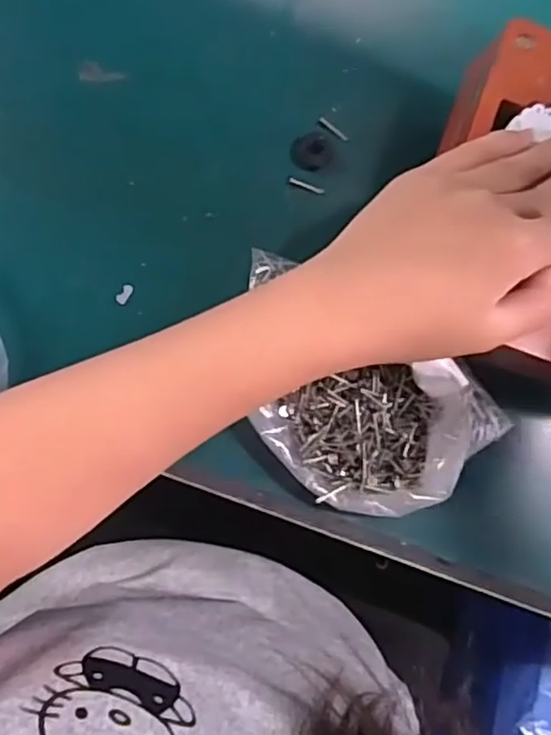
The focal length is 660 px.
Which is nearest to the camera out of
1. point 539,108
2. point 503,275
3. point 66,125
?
point 503,275

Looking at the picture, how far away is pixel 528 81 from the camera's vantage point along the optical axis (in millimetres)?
318

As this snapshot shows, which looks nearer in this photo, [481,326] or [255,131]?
[481,326]

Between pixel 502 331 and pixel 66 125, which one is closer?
pixel 502 331

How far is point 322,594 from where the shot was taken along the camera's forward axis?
0.47 m

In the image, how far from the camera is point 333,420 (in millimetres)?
338

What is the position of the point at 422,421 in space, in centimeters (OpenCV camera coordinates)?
(7.3, 2.7, 34.0)

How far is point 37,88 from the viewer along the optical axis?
13.56 inches

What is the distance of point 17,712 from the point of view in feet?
0.74

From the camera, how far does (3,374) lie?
321 mm

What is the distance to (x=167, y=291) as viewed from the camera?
1.148 ft

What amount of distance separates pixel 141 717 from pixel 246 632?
0.461 ft

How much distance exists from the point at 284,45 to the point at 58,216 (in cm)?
16.3

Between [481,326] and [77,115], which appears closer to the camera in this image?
[481,326]

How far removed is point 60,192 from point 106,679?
9.39 inches

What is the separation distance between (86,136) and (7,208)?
58 millimetres

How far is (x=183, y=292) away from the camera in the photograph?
0.35 m

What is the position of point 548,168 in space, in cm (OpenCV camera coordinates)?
(12.0, -8.9, 30.0)

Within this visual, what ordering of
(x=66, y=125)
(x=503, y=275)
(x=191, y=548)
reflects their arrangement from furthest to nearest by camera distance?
(x=191, y=548) > (x=66, y=125) > (x=503, y=275)

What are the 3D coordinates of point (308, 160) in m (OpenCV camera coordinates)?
(0.018, -0.118, 0.371)

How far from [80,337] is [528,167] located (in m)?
0.23

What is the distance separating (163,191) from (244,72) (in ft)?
0.28

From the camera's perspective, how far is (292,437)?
1.101 ft
